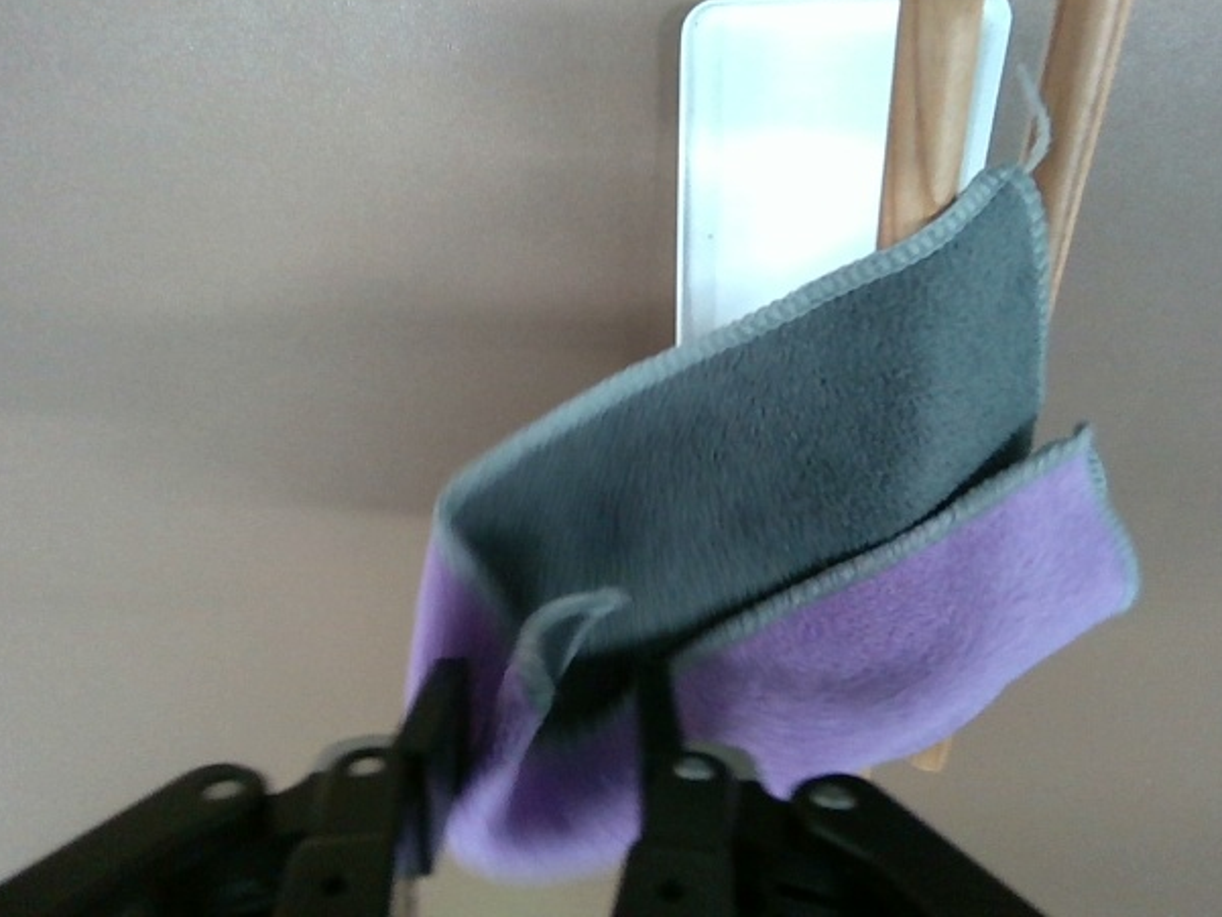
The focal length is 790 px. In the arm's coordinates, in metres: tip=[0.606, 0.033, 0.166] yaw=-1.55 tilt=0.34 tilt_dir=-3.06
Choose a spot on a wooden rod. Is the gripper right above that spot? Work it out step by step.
Wooden rod: pixel (1092, 11)
Where the gripper would land: (550, 728)
Offset right in the picture ≈ 0.119 m
Offset up in the picture ≈ 0.136 m
Picture right, in the arm's axes = (cos(yaw), sin(yaw)) = (cos(-1.55), sin(-1.55)) = (0.021, -1.000)
Picture up, in the arm's axes = (-sin(yaw), cos(yaw)) = (1.000, 0.021)
Move = offset right × picture right + offset up × picture up = 0.119 × (0.021, -1.000) + 0.136 × (1.000, 0.021) = (0.138, -0.116) m
New position = tip + move = (0.606, 0.033) + (0.138, -0.116) = (0.744, -0.083) m
Length of the move = √(0.138² + (-0.116)²) = 0.180 m
Lined up (within 0.02 m)? 0.180 ≥ 0.02, so no
